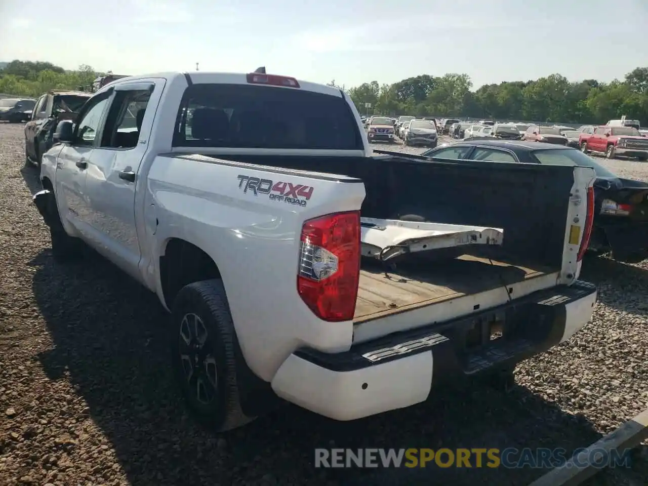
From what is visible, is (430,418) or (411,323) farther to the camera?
(430,418)

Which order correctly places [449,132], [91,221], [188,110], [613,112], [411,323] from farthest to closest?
[613,112] → [449,132] → [91,221] → [188,110] → [411,323]

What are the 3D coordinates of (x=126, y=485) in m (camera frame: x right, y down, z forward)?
(-0.94, 1.15, 2.57)

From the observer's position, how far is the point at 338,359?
2.23 m

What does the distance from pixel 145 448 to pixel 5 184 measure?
34.9 feet

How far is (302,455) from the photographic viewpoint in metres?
2.86

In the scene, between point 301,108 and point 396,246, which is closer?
point 396,246

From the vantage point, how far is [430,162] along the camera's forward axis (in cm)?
396

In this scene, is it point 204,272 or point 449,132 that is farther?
point 449,132

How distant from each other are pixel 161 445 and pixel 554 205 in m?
2.63

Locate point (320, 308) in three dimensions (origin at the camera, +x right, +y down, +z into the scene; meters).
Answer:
(-0.01, 0.27, 2.21)

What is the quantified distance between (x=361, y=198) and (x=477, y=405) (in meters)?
1.95

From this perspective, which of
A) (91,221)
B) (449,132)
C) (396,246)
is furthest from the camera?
(449,132)

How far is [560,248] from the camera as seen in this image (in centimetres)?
330

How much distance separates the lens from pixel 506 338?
9.79 feet

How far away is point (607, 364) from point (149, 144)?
3.78 m

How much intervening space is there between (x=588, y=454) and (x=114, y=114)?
13.5 feet

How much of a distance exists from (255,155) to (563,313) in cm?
225

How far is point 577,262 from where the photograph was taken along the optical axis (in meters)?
3.29

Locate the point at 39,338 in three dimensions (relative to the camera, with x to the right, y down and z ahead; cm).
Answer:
(-214, 72, 408)

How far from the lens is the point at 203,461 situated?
109 inches

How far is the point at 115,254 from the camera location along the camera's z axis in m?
4.12

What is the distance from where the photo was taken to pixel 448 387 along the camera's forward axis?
260cm
